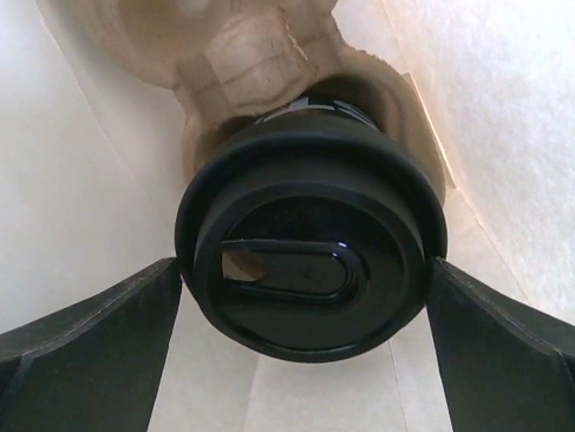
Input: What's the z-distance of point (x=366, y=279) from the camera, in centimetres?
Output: Around 13.8 centimetres.
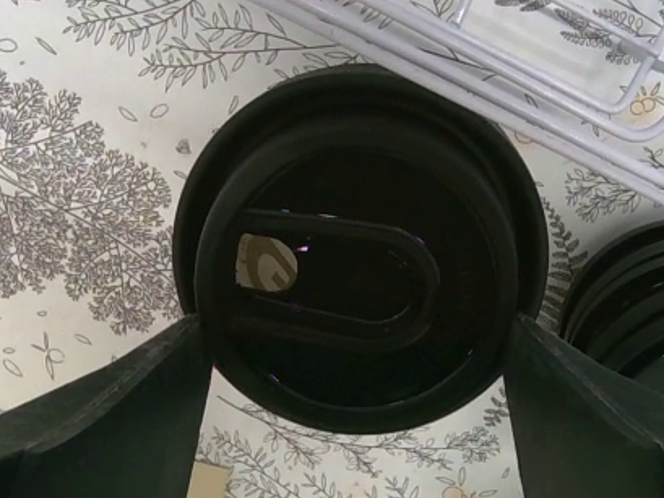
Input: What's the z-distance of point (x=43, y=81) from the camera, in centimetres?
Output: Around 24.0 centimetres.
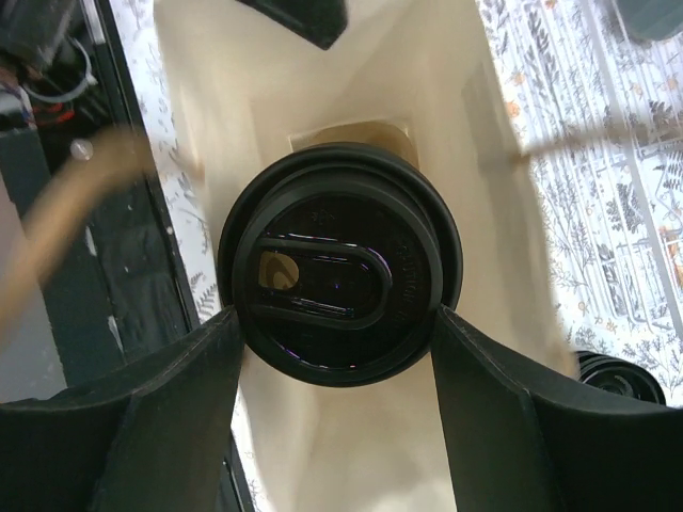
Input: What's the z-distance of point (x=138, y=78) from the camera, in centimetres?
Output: Around 41.6 centimetres.
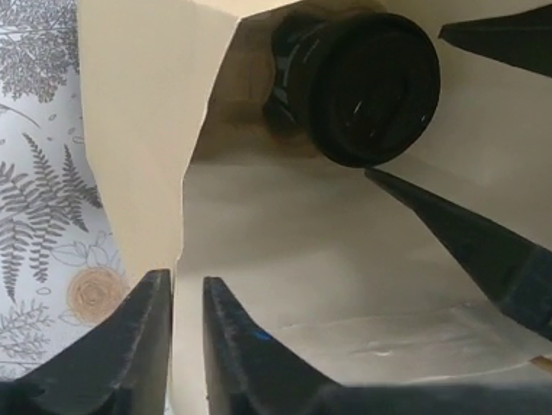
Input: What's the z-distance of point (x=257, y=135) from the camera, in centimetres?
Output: Around 37.1 centimetres.
